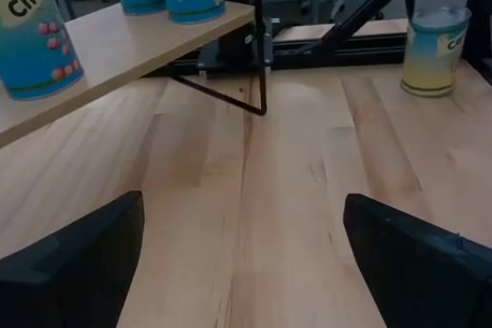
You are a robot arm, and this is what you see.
* **the yellow-labelled can near (433, 52) offset from fingertips (inches):** 10.2 to the right; 1.0 up; 14.1 forward
